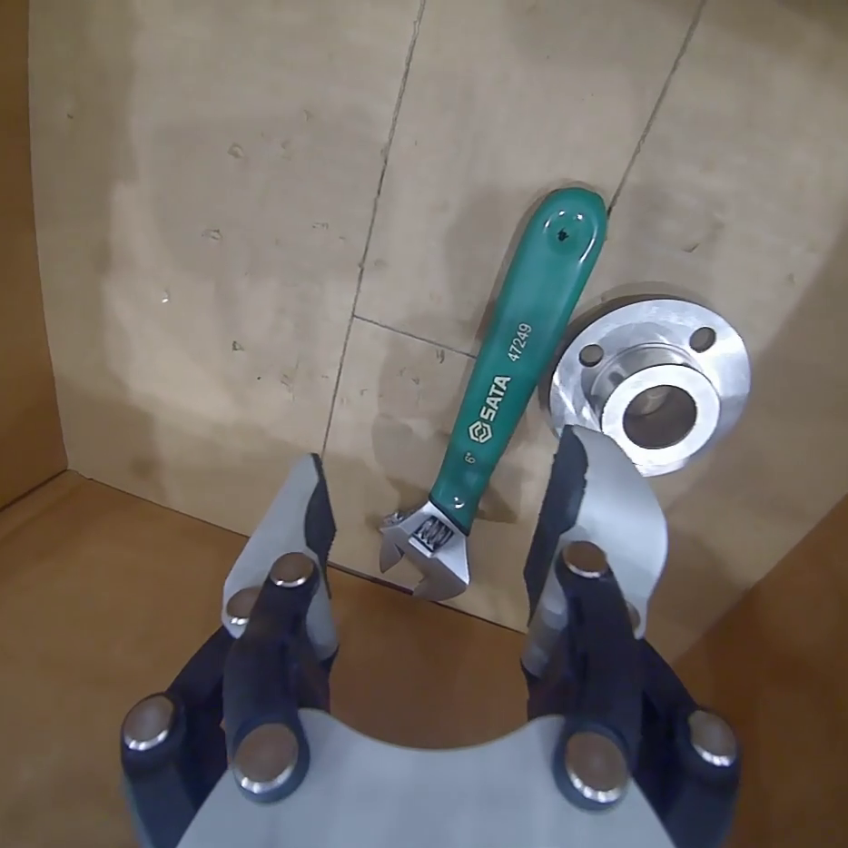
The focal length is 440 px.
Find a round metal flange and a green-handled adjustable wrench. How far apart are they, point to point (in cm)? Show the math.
Round metal flange: pixel (661, 374), depth: about 11.1 cm
Green-handled adjustable wrench: pixel (560, 244), depth: about 11.2 cm
Difference across the image: about 4.3 cm
Depth difference = 11.2 - 11.1 = 0.1 cm
Total distance = sqrt(difference across the image^2 + depth difference^2) = sqrt(4.3^2 + 0.1^2) = 4.3 cm
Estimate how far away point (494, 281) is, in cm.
12.5
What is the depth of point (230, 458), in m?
0.17
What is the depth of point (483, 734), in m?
0.16
